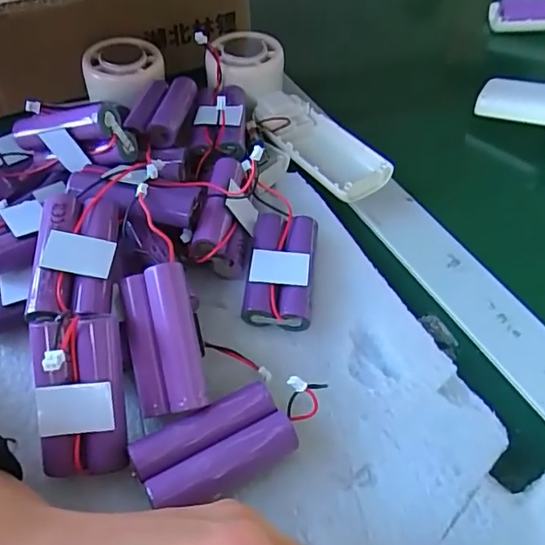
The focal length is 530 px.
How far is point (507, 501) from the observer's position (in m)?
0.23

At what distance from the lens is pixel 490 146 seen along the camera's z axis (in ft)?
1.42

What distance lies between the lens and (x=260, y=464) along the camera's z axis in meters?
0.23

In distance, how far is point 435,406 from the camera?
9.90 inches

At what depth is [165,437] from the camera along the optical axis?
22.5cm

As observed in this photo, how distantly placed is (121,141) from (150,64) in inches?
4.55

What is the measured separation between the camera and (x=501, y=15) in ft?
1.71

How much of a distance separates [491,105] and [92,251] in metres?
0.33

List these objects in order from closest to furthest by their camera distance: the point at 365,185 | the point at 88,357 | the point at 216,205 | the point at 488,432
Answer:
the point at 88,357
the point at 488,432
the point at 216,205
the point at 365,185

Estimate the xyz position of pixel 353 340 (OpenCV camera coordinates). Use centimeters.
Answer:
(4.2, 3.6, 27.8)

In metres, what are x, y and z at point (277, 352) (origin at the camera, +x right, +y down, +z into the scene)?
(0.002, 0.041, 0.272)

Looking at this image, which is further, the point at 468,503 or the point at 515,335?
the point at 515,335

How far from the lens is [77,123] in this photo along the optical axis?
0.28 m

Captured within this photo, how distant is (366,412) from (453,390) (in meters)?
0.04

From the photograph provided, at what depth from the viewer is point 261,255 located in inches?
11.29

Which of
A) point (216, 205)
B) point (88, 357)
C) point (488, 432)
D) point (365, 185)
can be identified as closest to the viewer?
point (88, 357)

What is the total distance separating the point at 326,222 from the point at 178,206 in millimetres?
91

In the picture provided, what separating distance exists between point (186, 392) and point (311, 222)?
0.406 ft

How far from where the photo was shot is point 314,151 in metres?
0.37

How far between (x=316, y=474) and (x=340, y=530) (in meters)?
0.02

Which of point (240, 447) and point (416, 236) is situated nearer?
point (240, 447)

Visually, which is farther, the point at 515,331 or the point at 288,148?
the point at 288,148

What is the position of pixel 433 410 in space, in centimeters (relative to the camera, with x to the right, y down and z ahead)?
(7.5, 6.4, 25.0)
